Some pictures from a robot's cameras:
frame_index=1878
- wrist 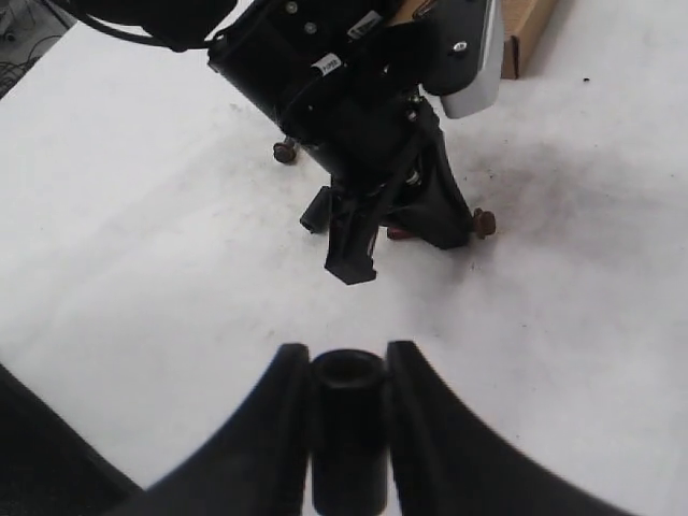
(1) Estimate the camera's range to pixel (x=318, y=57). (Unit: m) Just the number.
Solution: 0.230
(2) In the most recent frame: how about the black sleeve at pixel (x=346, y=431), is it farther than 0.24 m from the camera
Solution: No.
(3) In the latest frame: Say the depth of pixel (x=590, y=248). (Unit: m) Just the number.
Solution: 0.317
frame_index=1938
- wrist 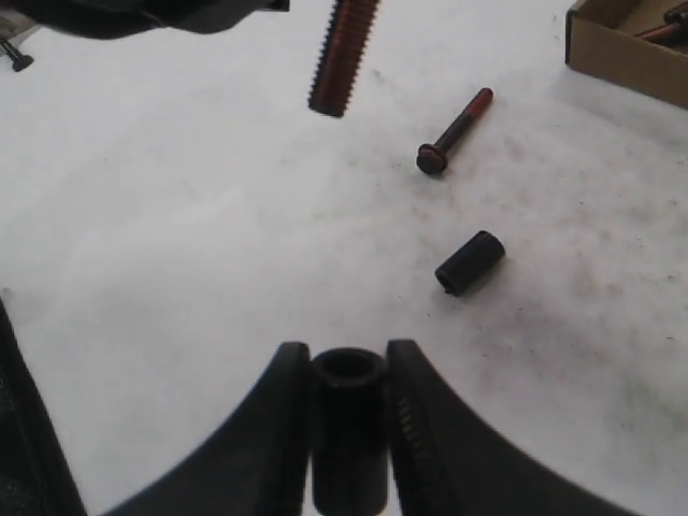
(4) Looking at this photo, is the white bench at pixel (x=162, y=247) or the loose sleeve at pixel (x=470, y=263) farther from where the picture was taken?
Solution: white bench
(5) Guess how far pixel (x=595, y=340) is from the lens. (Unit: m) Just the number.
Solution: 0.246
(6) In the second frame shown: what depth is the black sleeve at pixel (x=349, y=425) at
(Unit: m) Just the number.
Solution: 0.105
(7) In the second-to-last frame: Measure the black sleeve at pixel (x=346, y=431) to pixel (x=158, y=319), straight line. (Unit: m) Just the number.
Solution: 0.333
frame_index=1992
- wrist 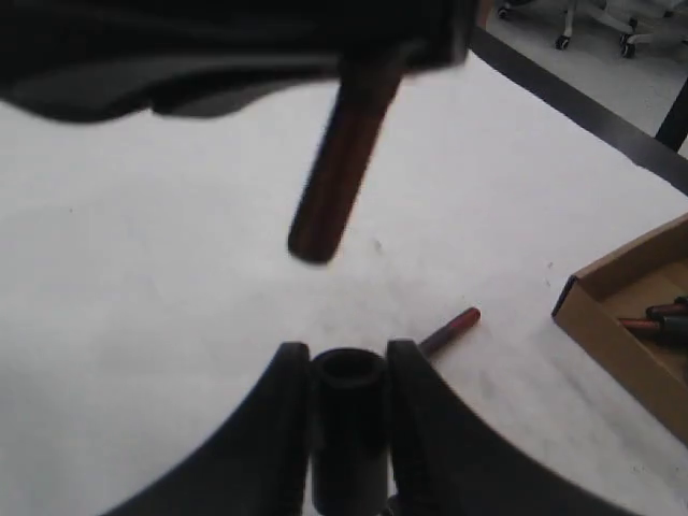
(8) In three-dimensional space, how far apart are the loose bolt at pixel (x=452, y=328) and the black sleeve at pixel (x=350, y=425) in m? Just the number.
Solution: 0.243
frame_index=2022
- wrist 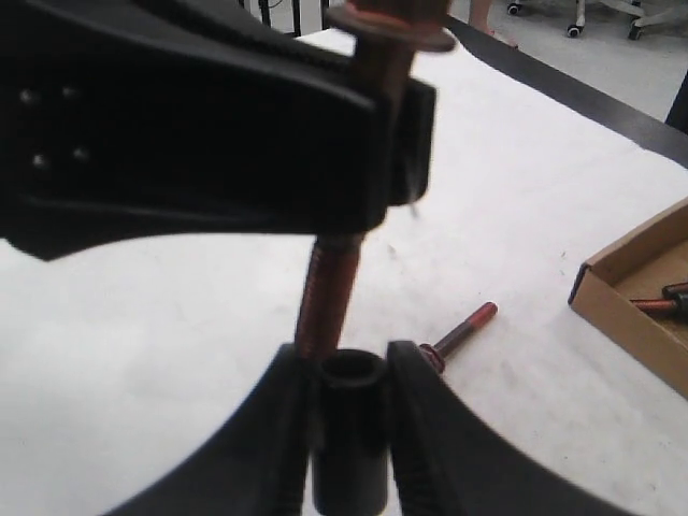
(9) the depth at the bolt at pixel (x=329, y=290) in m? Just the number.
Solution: 0.101
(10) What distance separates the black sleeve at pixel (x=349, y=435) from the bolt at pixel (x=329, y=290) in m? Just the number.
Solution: 0.030
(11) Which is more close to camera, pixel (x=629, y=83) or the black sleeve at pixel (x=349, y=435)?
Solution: black sleeve at pixel (x=349, y=435)
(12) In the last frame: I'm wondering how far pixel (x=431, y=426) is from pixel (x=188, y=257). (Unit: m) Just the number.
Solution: 0.350
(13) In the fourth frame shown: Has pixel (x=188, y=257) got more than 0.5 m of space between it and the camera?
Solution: No.
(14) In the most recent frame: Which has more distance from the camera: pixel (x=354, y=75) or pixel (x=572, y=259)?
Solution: pixel (x=572, y=259)
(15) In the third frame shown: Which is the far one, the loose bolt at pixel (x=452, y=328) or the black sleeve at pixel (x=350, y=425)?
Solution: loose bolt
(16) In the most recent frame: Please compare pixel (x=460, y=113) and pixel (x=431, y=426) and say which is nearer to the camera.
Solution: pixel (x=431, y=426)
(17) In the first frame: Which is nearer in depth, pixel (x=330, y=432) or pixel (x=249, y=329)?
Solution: pixel (x=330, y=432)
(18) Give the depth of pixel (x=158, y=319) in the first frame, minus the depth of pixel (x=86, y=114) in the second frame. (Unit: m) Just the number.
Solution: -0.075
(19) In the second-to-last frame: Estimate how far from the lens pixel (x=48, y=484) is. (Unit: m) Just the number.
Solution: 0.258
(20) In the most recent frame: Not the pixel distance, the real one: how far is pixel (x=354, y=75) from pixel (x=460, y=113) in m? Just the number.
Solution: 0.510
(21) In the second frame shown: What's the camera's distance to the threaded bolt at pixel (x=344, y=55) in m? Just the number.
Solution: 0.116
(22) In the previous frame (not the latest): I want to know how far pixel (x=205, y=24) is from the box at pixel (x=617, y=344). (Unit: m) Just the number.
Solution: 0.321
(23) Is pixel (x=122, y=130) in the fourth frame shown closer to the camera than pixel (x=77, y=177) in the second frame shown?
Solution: Yes.
